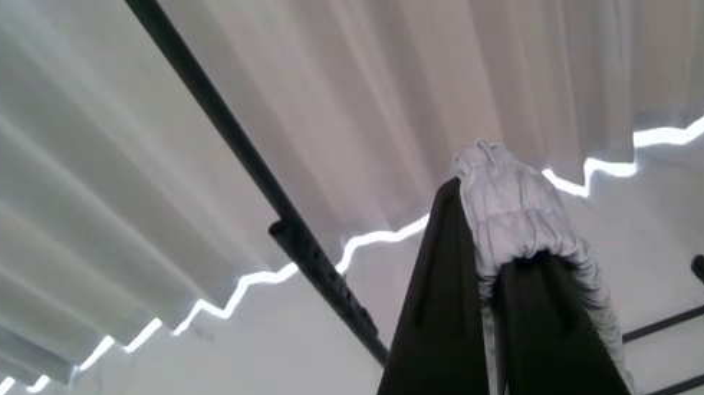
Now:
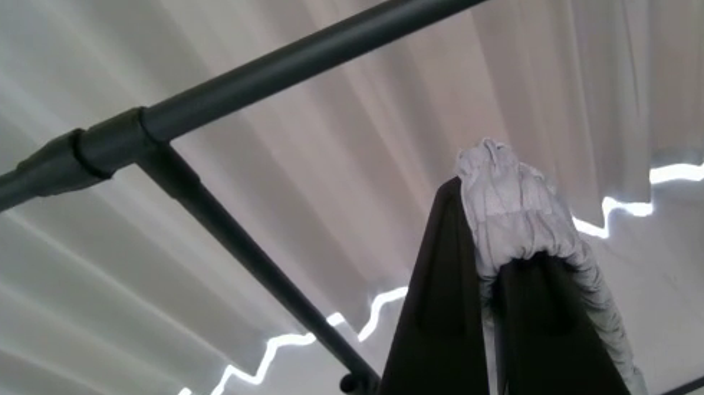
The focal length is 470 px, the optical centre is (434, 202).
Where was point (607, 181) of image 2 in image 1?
[589, 142]
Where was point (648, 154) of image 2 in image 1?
[629, 108]
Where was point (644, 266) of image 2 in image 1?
[619, 219]
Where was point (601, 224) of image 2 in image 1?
[582, 183]
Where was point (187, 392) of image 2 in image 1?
[157, 323]
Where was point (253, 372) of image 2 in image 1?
[222, 306]
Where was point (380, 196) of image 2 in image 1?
[357, 128]
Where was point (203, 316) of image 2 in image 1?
[176, 241]
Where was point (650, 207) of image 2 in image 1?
[632, 169]
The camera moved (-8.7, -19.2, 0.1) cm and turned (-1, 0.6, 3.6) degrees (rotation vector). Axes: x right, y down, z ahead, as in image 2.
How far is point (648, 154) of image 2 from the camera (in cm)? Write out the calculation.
Same point in image 1: (629, 108)
Lens distortion: small
Corrected for the turn = (629, 108) rotated by (1, -0.6, -3.6) degrees = (617, 88)
Disparity in y = 88 - 154 = -66 px
Pixels from centre = 88 - 202 = -114 px
Depth = (focal length * move down - pixels from centre * move ahead) / disparity = (470 * (-19.2) - (-114) * 0.1) / (-66) = (-9024 - (-11.4)) / (-66) = -9012.6 / (-66) = 136.6 cm
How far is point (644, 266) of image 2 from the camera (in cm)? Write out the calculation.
Same point in image 1: (619, 219)
Lens distortion: small
Corrected for the turn = (619, 219) rotated by (1, -0.6, -3.6) degrees = (614, 199)
Disparity in y = 199 - 266 = -67 px
Pixels from centre = 199 - 202 = -3 px
Depth = (focal length * move down - pixels from centre * move ahead) / disparity = (470 * (-19.2) - (-3) * 0.1) / (-67) = (-9024 - (-0.3)) / (-67) = -9023.7 / (-67) = 134.7 cm
